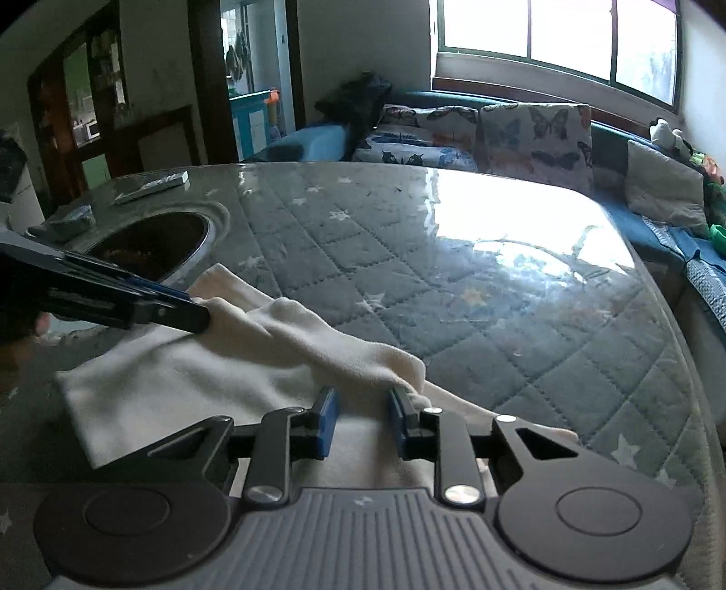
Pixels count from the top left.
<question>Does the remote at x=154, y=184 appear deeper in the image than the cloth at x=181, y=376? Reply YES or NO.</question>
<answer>YES</answer>
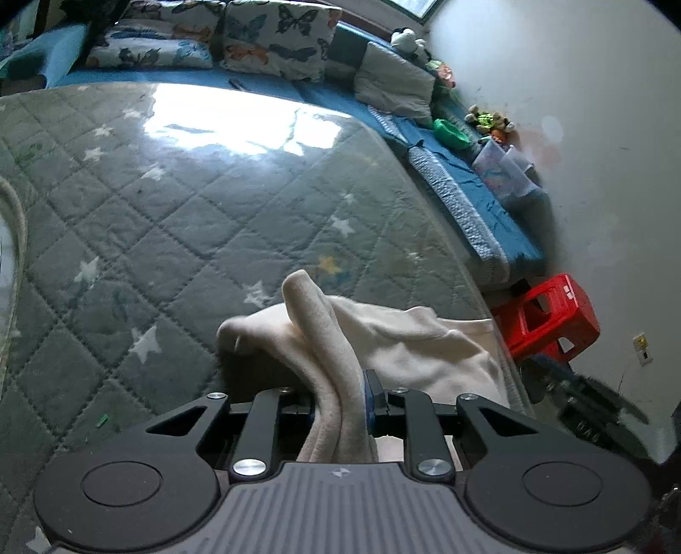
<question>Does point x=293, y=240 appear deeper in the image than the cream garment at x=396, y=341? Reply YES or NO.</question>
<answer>YES</answer>
